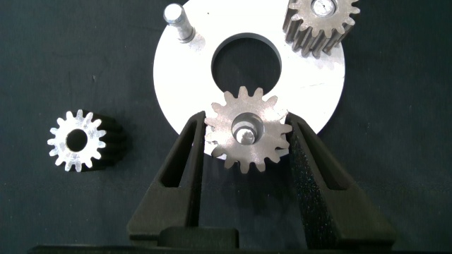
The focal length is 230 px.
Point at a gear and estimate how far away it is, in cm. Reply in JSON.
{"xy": [248, 131], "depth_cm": 11.4}
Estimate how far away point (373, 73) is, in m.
0.165
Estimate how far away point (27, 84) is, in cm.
18.8
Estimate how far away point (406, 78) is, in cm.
16.3
